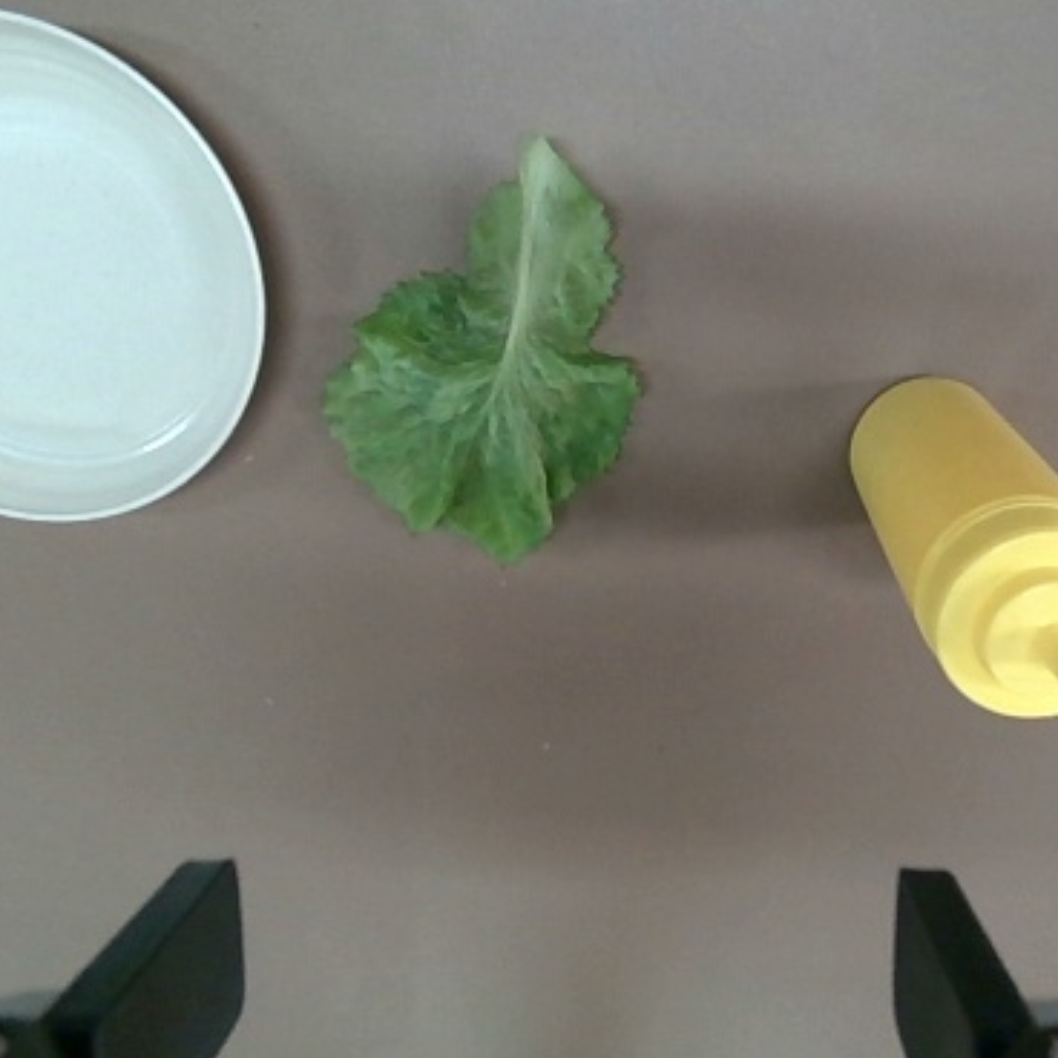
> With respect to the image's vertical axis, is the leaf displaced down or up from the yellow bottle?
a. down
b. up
b. up
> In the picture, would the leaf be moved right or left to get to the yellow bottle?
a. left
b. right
b. right
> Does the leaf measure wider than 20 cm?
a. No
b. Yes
a. No
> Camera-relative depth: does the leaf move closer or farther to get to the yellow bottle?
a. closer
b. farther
a. closer
